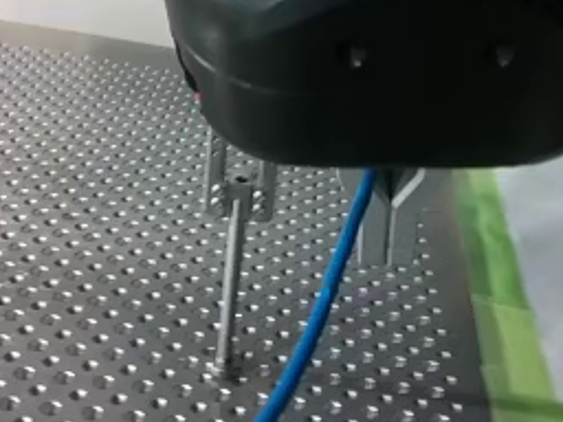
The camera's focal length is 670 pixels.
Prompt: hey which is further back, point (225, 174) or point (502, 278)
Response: Point (502, 278).

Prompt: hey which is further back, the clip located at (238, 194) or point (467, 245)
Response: Point (467, 245).

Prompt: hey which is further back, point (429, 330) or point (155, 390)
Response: Point (429, 330).

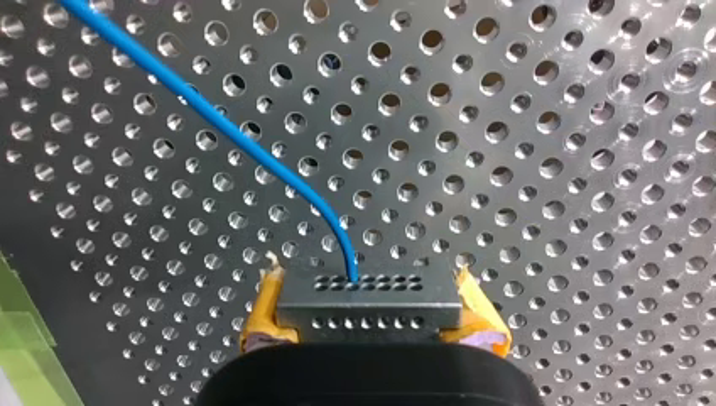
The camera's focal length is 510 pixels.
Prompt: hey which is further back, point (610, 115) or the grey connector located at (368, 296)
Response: Point (610, 115).

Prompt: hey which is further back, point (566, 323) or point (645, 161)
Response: Point (566, 323).

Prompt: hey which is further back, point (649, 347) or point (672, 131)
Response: Point (649, 347).

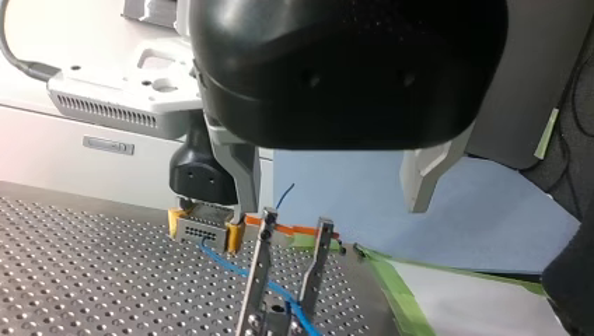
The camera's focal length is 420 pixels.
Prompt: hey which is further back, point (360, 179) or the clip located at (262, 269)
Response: Point (360, 179).

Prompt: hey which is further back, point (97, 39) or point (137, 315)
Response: Point (97, 39).

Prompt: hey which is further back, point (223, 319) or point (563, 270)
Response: Point (563, 270).

